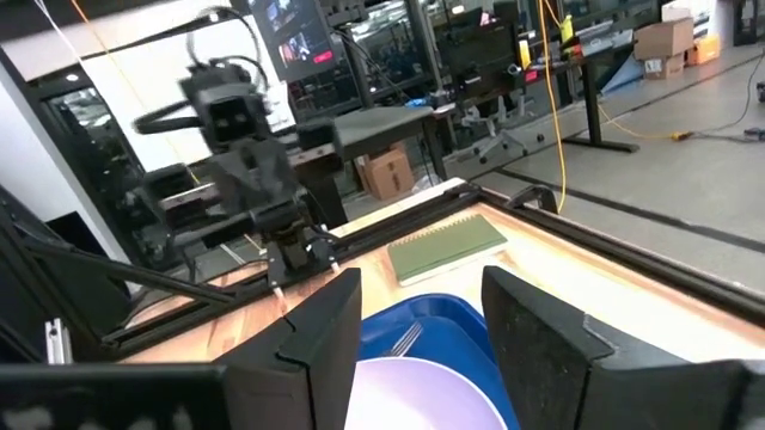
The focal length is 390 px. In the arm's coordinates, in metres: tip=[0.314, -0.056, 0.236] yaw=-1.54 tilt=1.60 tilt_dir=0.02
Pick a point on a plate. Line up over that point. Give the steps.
Plate: at (410, 394)
Spot straight below the gripper: below the picture
Gap right in the picture ≈ -0.059 m
Gap up in the picture ≈ 0.199 m
Picture right, in the arm's axes = (cos(yaw), sin(yaw)) = (cos(-1.54), sin(-1.54)) = (0.031, -1.000)
Picture up, in the arm's axes = (-sin(yaw), cos(yaw)) = (1.000, 0.031)
Move = gap right × picture right + gap up × picture up = -0.059 × (0.031, -1.000) + 0.199 × (1.000, 0.031) = (0.197, 0.065) m
New position = tip + move = (0.314, -0.056) + (0.197, 0.065) = (0.511, 0.009) m
Distance to move = √(0.197² + 0.065²) = 0.207 m
Lined up before moving (within 0.02 m)? 0.207 ≥ 0.02, so no
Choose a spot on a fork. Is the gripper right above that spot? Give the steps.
Fork: at (408, 339)
Spot straight below the gripper: below the picture
Gap right in the picture ≈ -0.057 m
Gap up in the picture ≈ 0.285 m
Picture right, in the arm's axes = (cos(yaw), sin(yaw)) = (cos(-1.54), sin(-1.54)) = (0.031, -1.000)
Picture up, in the arm's axes = (-sin(yaw), cos(yaw)) = (1.000, 0.031)
Move = gap right × picture right + gap up × picture up = -0.057 × (0.031, -1.000) + 0.285 × (1.000, 0.031) = (0.283, 0.066) m
New position = tip + move = (0.314, -0.056) + (0.283, 0.066) = (0.597, 0.010) m
Distance to move = √(0.283² + 0.066²) = 0.291 m
Lined up (within 0.02 m)? 0.291 ≥ 0.02, so no
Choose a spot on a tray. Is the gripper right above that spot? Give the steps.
Tray: at (452, 344)
Spot straight below the gripper: below the picture
Gap right in the picture ≈ -0.009 m
Gap up in the picture ≈ 0.269 m
Picture right, in the arm's axes = (cos(yaw), sin(yaw)) = (cos(-1.54), sin(-1.54)) = (0.031, -1.000)
Picture up, in the arm's axes = (-sin(yaw), cos(yaw)) = (1.000, 0.031)
Move = gap right × picture right + gap up × picture up = -0.009 × (0.031, -1.000) + 0.269 × (1.000, 0.031) = (0.269, 0.017) m
New position = tip + move = (0.314, -0.056) + (0.269, 0.017) = (0.583, -0.039) m
Distance to move = √(0.269² + 0.017²) = 0.270 m
Lined up (within 0.02 m)? 0.270 ≥ 0.02, so no
